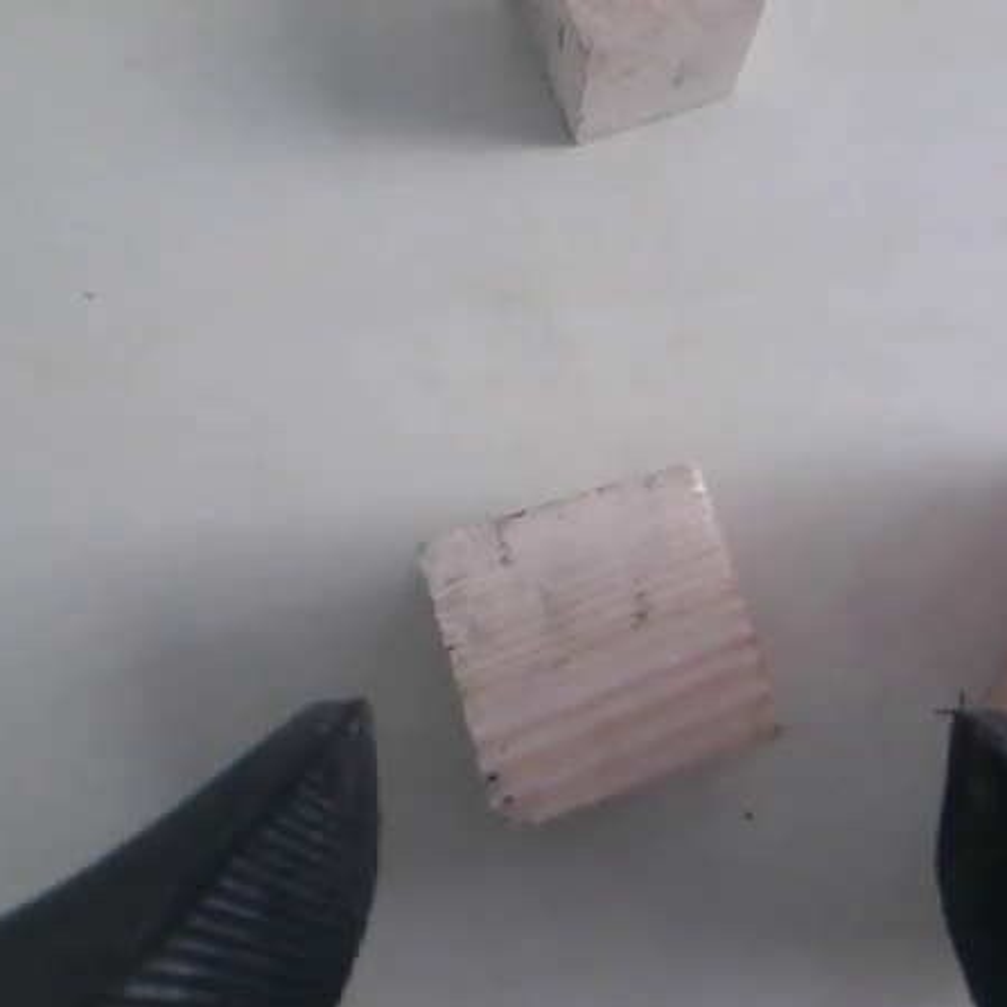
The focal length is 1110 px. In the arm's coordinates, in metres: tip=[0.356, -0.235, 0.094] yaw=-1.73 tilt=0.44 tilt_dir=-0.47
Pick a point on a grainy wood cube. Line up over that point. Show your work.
Grainy wood cube: at (608, 667)
Spot straight below the gripper: (614, 707)
Error right in the picture: about -0.001 m
Error up in the picture: about 0.007 m
Picture right, in the arm's axes = (cos(yaw), sin(yaw)) = (cos(-1.73), sin(-1.73)) = (-0.159, -0.987)
Picture up, in the arm's axes = (-sin(yaw), cos(yaw)) = (0.987, -0.159)
Move = error right * picture right + error up * picture up = -0.001 * (-0.159, -0.987) + 0.007 * (0.987, -0.159) = (0.007, 0.000) m
Goal = tip + move = (0.356, -0.235) + (0.007, 0.000) = (0.363, -0.235) m
Length of the move = sqrt(0.007^2 + 0.000^2) = 0.007 m
Lined up already (within 0.02 m)? 0.007 < 0.02, so yes
